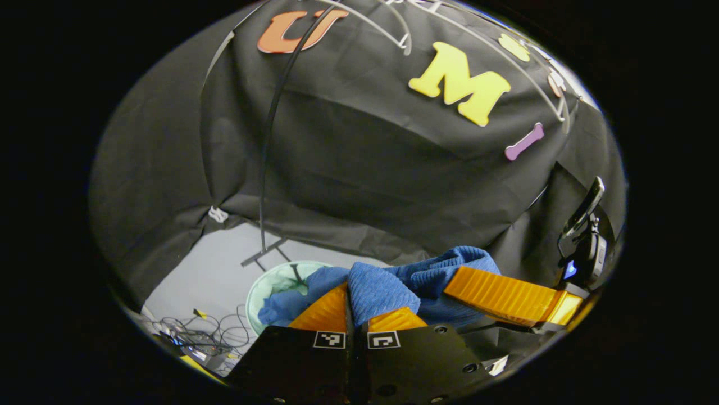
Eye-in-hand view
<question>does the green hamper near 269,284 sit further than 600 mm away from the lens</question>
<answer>no</answer>
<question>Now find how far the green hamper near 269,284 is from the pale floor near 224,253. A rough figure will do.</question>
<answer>485 mm</answer>
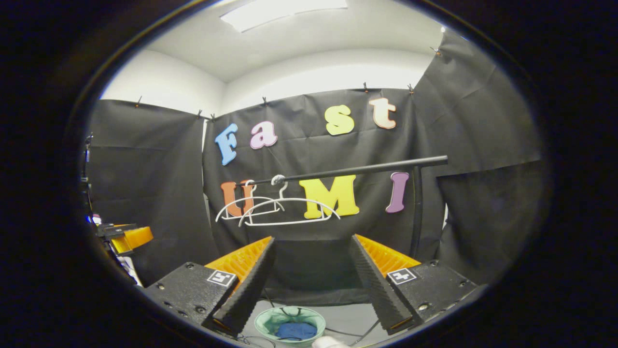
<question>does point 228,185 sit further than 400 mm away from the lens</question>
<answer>yes</answer>
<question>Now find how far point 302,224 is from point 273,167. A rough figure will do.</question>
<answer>473 mm</answer>
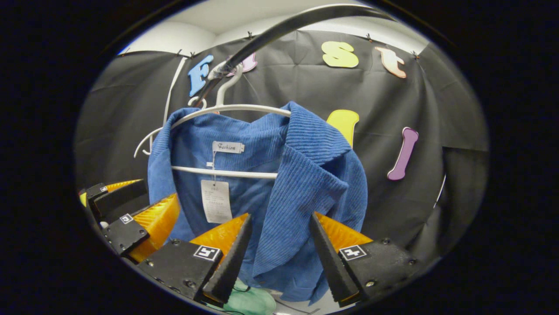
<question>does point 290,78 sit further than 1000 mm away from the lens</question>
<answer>no</answer>
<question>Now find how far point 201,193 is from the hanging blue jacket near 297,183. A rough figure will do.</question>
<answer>159 mm</answer>
